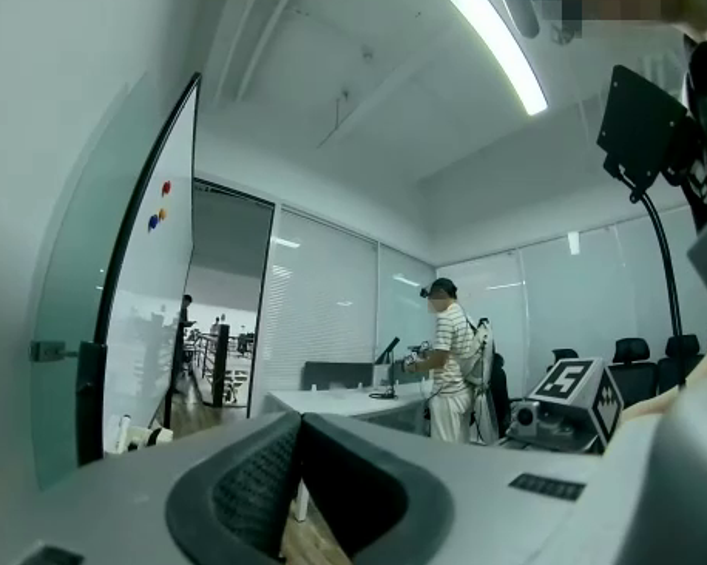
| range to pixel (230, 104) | 64.3 in. |
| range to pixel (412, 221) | 119.7 in. |
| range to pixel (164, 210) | 15.1 in. |
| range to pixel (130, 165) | 28.7 in. |
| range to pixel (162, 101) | 41.2 in. |
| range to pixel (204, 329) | 110.0 in. |
